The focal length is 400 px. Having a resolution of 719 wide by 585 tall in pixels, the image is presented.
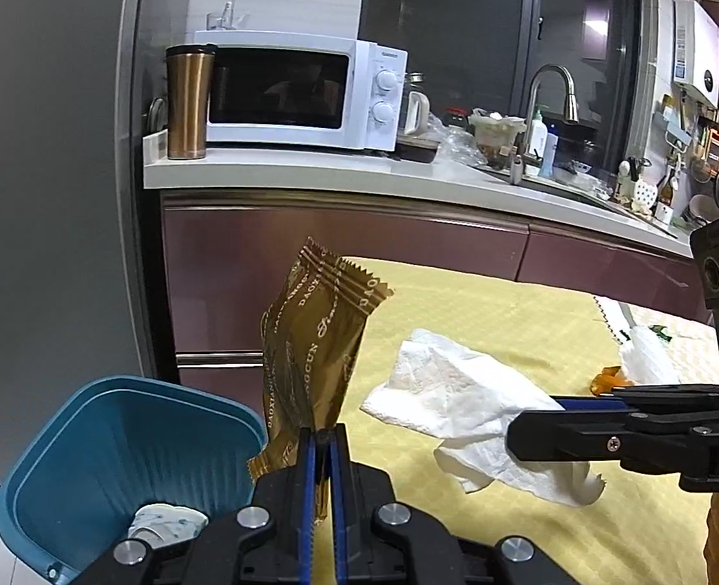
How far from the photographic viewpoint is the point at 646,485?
0.725 ft

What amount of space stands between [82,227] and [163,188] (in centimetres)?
15.3

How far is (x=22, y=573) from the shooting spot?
504 mm

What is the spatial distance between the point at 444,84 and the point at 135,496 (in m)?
1.446

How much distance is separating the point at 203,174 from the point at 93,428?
42.5cm

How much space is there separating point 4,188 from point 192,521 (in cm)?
53.6

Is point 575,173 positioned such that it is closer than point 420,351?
No

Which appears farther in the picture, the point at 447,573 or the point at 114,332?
the point at 114,332

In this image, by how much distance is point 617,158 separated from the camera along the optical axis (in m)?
1.637

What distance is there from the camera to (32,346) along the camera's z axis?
513 millimetres

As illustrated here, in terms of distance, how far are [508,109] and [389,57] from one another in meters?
0.839

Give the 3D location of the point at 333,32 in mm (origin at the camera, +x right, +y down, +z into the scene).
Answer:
(-54, -775, 1002)

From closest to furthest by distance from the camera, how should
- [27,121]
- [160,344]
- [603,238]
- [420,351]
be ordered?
[420,351] < [27,121] < [160,344] < [603,238]

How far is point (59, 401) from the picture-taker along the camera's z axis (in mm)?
574

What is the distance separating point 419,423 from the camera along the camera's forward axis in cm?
14.3

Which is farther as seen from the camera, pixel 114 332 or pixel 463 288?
pixel 114 332

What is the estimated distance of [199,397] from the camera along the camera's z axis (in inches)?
12.36

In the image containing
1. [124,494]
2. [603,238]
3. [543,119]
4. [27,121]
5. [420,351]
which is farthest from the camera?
[543,119]

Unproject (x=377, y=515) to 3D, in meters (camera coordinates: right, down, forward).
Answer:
(0.005, 0.046, 0.074)

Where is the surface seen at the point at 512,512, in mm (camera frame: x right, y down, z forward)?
(94, 125, 196)

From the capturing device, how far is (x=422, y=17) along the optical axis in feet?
3.700

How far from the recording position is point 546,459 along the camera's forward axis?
0.125 metres

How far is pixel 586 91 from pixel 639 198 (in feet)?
1.784
